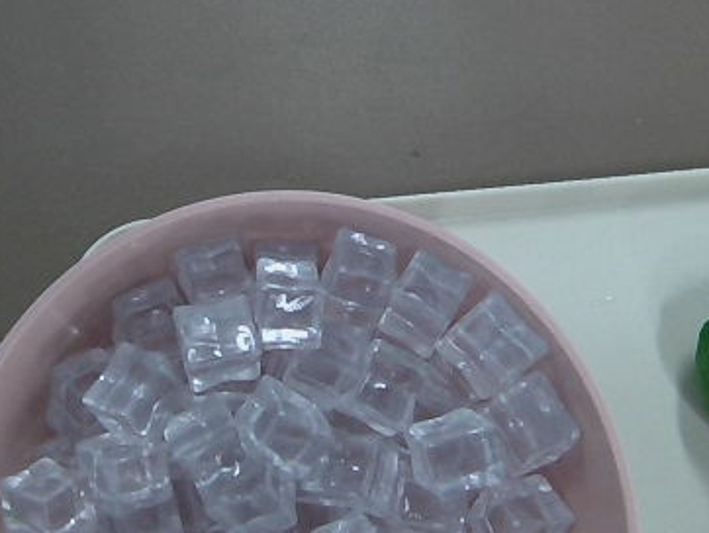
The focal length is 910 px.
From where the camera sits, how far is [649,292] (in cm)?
38.3

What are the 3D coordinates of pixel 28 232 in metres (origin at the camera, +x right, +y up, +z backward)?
(-0.136, 0.014, -0.369)

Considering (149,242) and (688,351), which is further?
(688,351)

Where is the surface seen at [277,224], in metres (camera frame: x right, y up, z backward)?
(-0.025, 0.014, -0.292)

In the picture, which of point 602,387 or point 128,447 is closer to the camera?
point 128,447

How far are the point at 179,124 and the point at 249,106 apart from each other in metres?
0.03

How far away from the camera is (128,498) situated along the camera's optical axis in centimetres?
29.0

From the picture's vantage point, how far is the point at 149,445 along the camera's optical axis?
0.29 meters

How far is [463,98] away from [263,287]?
155 millimetres

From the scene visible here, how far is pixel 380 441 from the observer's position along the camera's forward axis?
11.74 inches

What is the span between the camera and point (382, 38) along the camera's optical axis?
0.40 metres

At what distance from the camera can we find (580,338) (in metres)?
0.38

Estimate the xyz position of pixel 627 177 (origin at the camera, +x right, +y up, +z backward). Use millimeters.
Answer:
(113, 37, -383)

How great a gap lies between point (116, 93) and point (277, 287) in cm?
14.8

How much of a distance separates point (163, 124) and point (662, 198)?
8.44 inches

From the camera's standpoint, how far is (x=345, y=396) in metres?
0.30

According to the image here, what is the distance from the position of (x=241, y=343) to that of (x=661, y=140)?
0.716ft

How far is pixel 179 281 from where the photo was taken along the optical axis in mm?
297

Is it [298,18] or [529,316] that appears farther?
[298,18]

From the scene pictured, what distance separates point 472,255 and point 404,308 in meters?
0.03

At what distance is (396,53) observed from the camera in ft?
1.31
